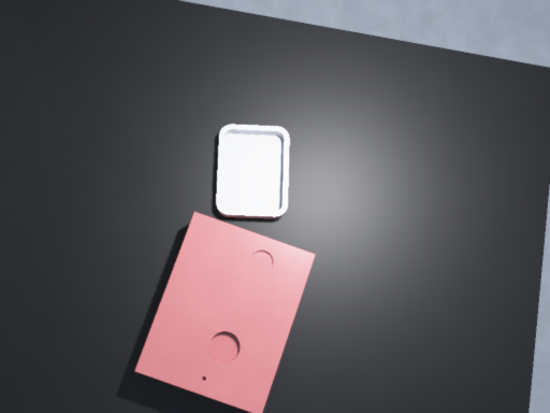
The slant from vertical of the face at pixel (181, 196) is 90 deg.
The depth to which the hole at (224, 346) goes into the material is 0.9 cm.
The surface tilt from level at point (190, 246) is 0 deg.
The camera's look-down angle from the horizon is 79 deg.
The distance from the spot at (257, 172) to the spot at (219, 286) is 16.3 cm.
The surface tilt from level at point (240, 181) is 0 deg.
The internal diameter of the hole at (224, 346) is 3.5 cm.
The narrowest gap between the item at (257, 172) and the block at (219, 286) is 1.5 cm.
